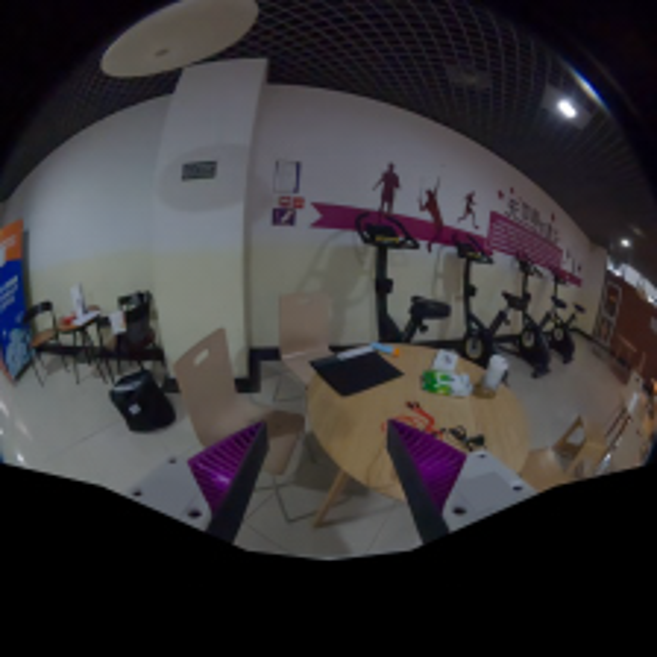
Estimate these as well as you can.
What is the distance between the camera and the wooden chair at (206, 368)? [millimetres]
1004mm
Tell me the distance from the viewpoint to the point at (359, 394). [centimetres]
89.3cm
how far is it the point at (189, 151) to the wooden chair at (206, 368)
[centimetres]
137.1cm
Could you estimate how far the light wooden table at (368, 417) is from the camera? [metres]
0.778m
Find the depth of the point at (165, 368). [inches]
82.4in
